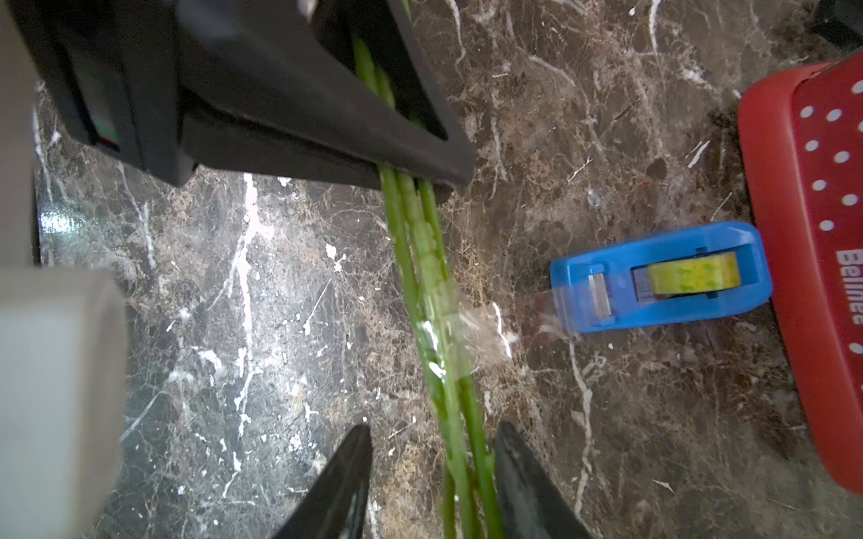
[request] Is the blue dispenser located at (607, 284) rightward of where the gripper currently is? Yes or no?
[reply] yes
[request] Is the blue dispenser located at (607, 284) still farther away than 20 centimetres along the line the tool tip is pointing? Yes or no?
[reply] no
